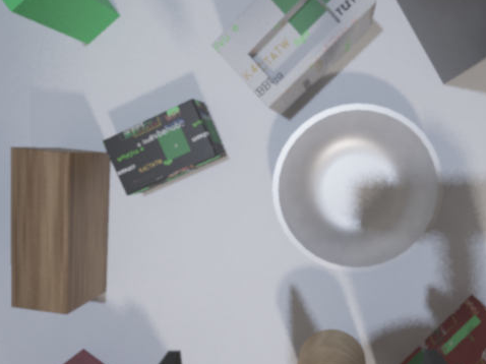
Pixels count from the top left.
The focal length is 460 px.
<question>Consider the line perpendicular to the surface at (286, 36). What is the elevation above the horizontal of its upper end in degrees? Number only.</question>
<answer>90</answer>
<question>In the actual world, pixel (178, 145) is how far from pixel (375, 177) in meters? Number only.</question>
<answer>0.120</answer>
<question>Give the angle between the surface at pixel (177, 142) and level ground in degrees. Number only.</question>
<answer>0</answer>
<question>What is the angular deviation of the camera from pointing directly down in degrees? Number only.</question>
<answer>13</answer>
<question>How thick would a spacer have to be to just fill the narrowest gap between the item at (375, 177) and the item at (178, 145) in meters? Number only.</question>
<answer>0.035</answer>
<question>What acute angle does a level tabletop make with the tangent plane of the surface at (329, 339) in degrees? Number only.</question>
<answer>90</answer>
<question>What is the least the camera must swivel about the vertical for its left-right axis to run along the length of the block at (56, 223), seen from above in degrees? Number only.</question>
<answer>85</answer>
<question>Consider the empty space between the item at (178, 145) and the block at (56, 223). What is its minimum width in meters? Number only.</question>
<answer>0.009</answer>
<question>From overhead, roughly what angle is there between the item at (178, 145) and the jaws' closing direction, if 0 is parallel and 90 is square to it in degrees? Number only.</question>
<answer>22</answer>
